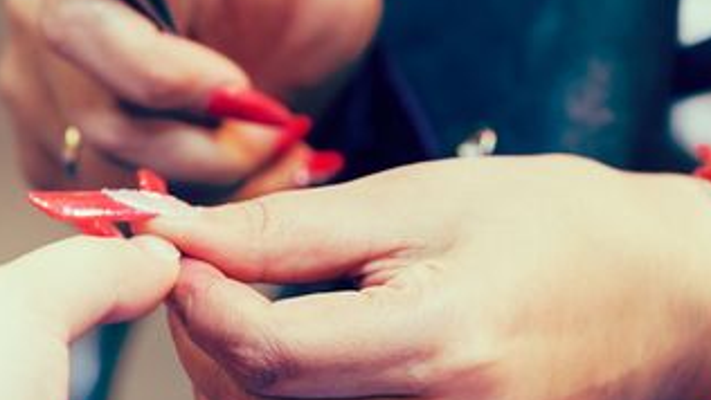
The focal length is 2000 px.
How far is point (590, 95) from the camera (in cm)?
48.5
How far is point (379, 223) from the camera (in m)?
0.38
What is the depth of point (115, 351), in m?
0.57
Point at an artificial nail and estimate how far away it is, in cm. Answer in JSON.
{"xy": [248, 106], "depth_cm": 46.4}
